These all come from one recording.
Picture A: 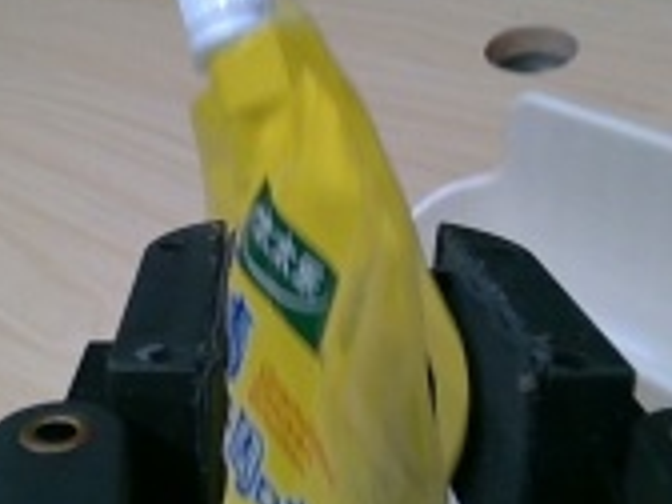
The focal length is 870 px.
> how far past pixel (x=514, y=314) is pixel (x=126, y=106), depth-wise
43.1 cm
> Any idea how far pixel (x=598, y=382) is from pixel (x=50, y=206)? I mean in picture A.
42.1 cm
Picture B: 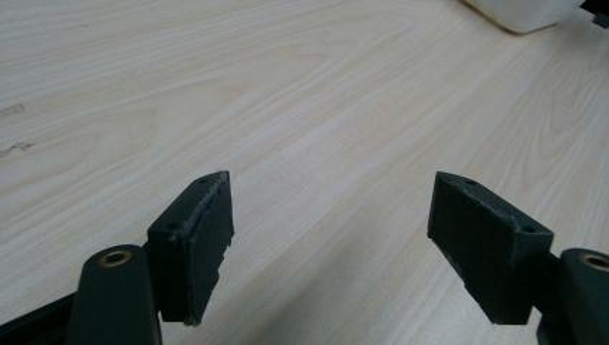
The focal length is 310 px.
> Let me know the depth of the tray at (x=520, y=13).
32.4 cm
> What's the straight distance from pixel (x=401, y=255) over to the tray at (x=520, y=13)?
32.1 cm
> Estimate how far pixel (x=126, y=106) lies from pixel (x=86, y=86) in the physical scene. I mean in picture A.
4.5 cm
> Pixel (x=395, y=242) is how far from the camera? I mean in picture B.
16.0 cm
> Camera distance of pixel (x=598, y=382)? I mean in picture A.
7.5 cm
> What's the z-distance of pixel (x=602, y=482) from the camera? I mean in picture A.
7.8 cm
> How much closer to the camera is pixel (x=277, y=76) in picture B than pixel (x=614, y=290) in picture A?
10.0 cm
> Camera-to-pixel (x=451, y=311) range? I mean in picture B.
14.5 cm
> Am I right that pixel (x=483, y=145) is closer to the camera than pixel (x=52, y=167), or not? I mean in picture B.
no
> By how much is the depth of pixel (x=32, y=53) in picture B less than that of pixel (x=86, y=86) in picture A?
35.7 cm
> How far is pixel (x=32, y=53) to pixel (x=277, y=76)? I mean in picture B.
14.6 cm
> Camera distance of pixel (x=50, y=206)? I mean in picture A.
45.6 cm
